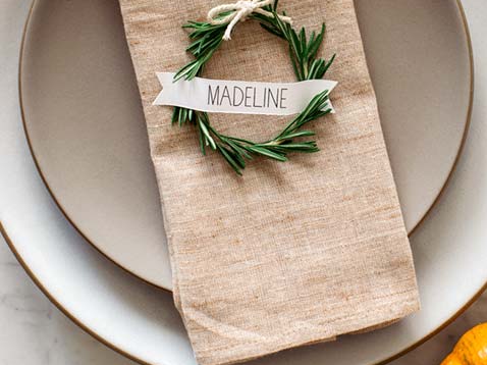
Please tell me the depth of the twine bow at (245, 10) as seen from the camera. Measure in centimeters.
56.5 cm
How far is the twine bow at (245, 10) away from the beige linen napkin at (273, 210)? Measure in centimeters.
9.5 cm
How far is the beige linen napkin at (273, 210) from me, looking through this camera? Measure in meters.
0.575 m
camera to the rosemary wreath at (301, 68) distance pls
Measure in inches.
22.5 in
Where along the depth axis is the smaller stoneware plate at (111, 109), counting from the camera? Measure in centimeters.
58.8 cm
